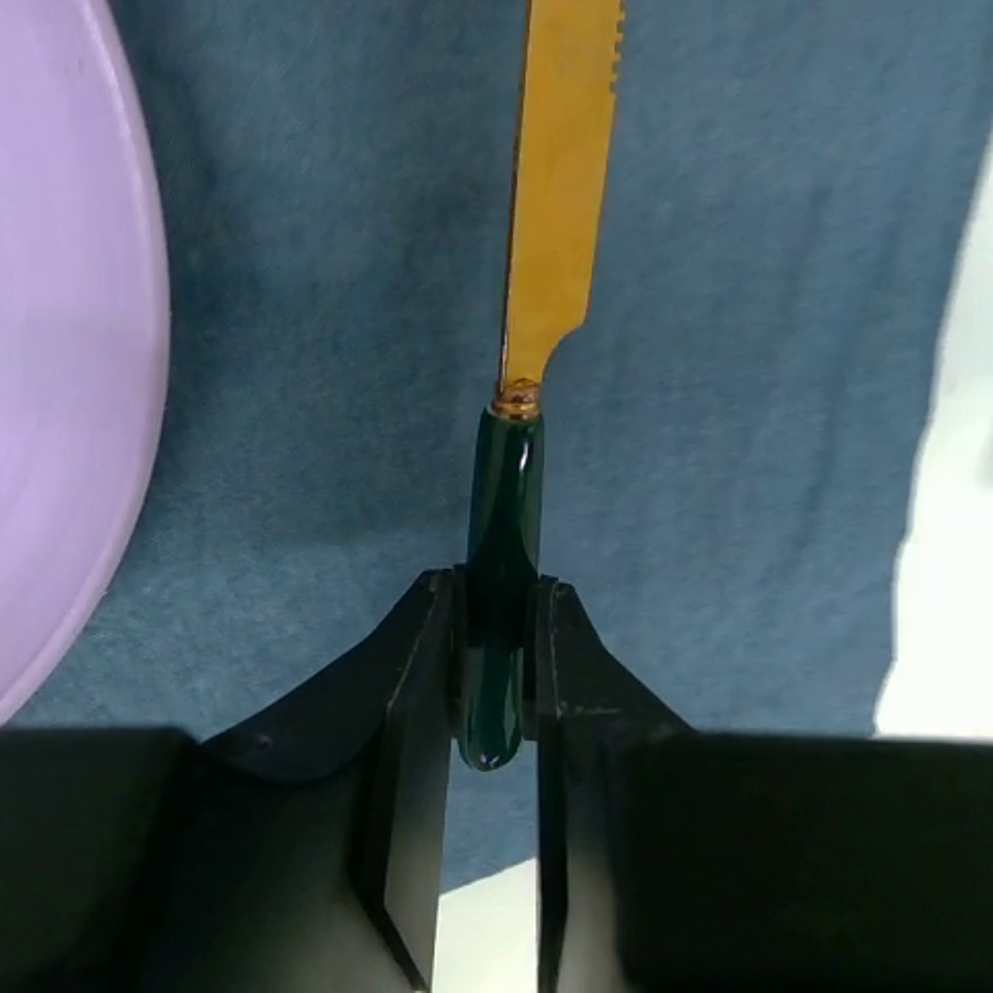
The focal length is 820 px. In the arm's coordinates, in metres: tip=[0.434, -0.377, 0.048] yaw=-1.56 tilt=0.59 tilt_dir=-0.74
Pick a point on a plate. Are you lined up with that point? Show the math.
Plate: pixel (13, 218)
Spot straight below the gripper: (492, 594)
Offset right in the image ≈ -0.063 m
Offset up in the image ≈ 0.067 m
Image right, in the arm's axes = (cos(yaw), sin(yaw)) = (cos(-1.56), sin(-1.56)) = (0.011, -1.000)
Image up, in the arm's axes = (-sin(yaw), cos(yaw)) = (1.000, 0.011)
Move = offset right * image right + offset up * image up = -0.063 * (0.011, -1.000) + 0.067 * (1.000, 0.011) = (0.066, 0.064) m
New position = tip + move = (0.434, -0.377) + (0.066, 0.064) = (0.500, -0.313) m
Distance to move = sqrt(0.066^2 + 0.064^2) = 0.092 m
Lined up (within 0.02 m)? 0.092 >= 0.02, so no
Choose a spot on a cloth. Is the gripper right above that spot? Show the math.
Cloth: pixel (735, 402)
Spot straight below the gripper: (492, 594)
Offset right in the image ≈ 0.065 m
Offset up in the image ≈ 0.022 m
Image right, in the arm's axes = (cos(yaw), sin(yaw)) = (cos(-1.56), sin(-1.56)) = (0.011, -1.000)
Image up, in the arm's axes = (-sin(yaw), cos(yaw)) = (1.000, 0.011)
Move = offset right * image right + offset up * image up = 0.065 * (0.011, -1.000) + 0.022 * (1.000, 0.011) = (0.023, -0.065) m
New position = tip + move = (0.434, -0.377) + (0.023, -0.065) = (0.457, -0.442) m
Distance to move = sqrt(0.023^2 + (-0.065)^2) = 0.069 m
Lined up (within 0.02 m)? 0.069 >= 0.02, so no
